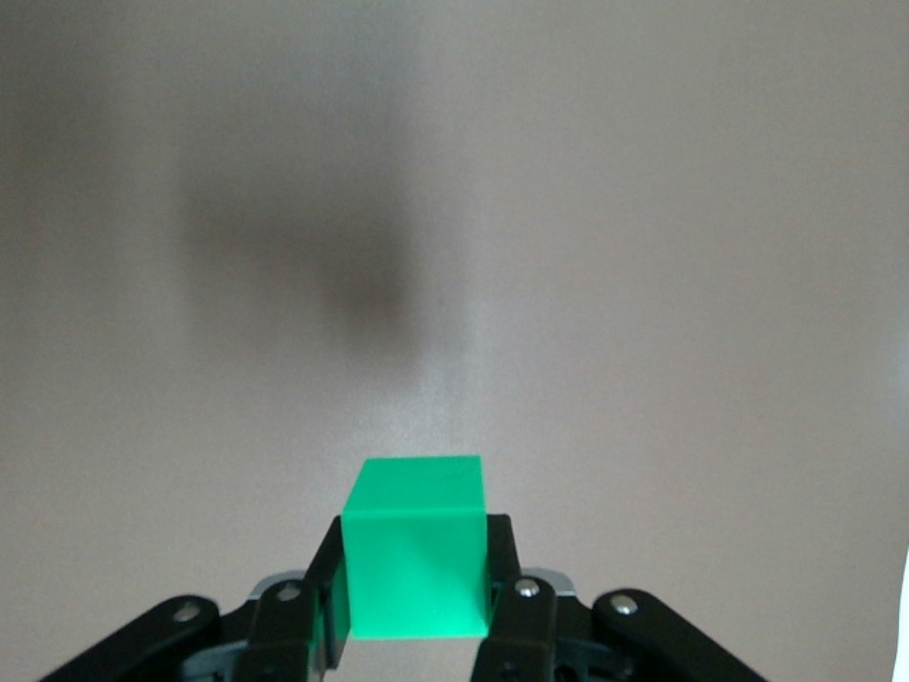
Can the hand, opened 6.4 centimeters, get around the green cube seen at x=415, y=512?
Yes

